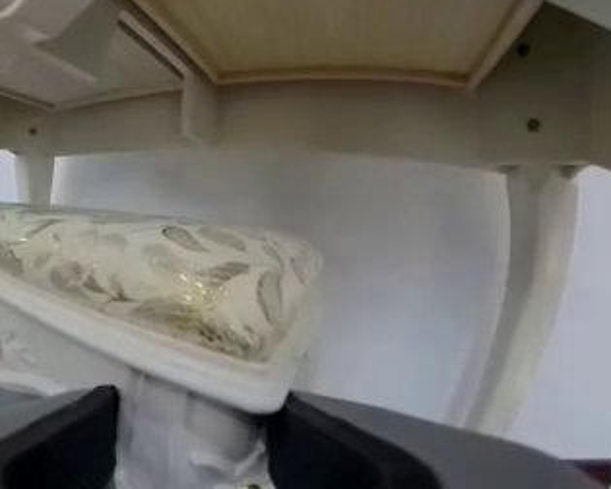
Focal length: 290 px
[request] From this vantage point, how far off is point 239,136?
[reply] 15.2 in.
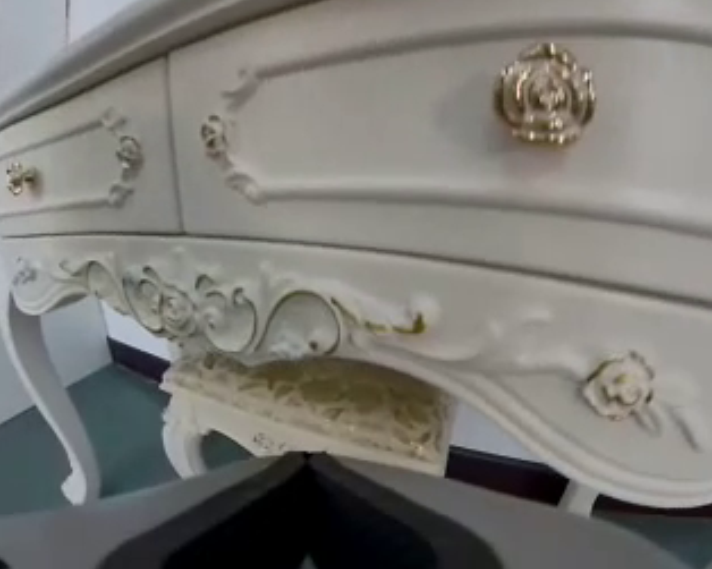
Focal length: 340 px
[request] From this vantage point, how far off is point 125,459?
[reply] 26.9 in.
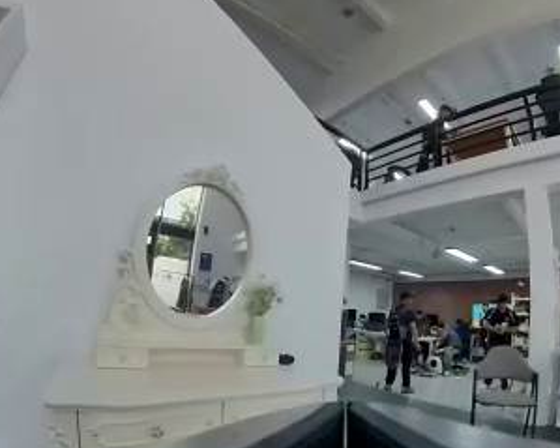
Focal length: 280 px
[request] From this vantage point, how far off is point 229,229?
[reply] 52.9 in.
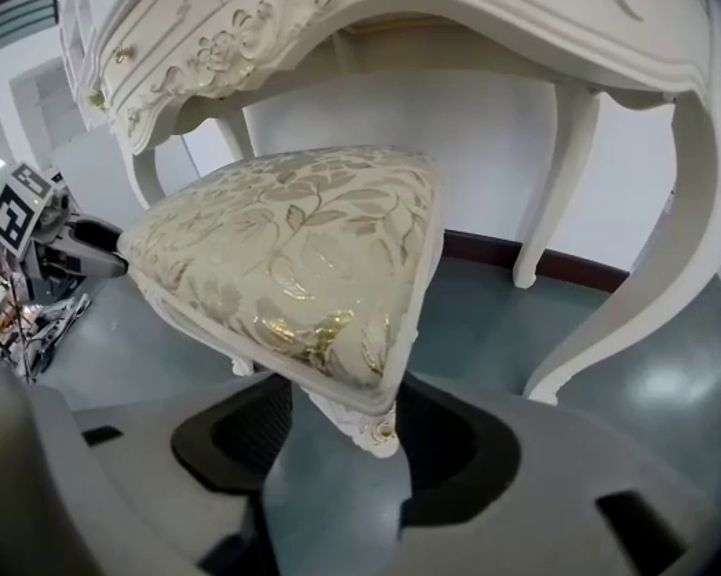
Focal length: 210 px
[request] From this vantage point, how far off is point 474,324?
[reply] 20.4 in.
